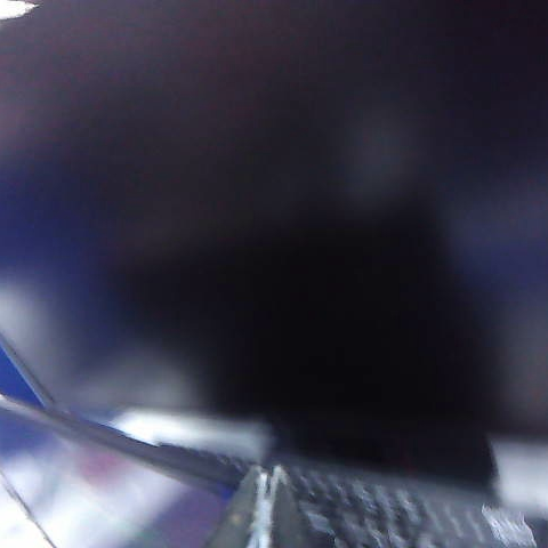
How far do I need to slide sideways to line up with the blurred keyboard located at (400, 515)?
Around 71 millimeters to the right.

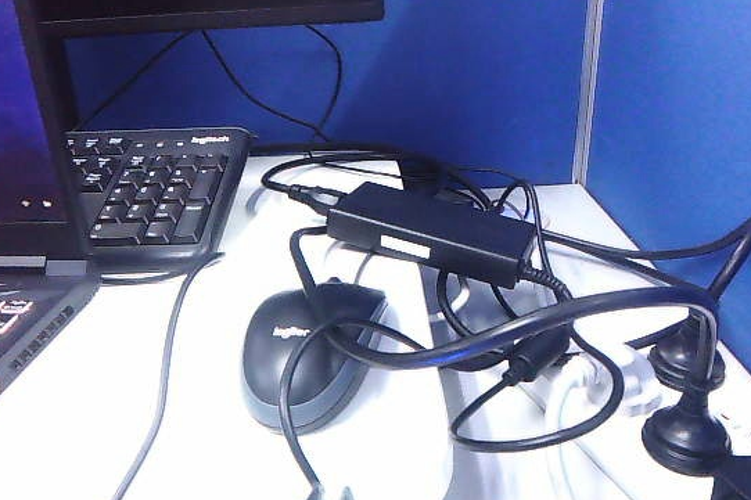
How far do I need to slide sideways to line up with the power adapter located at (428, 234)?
Around 28 millimeters to the right.

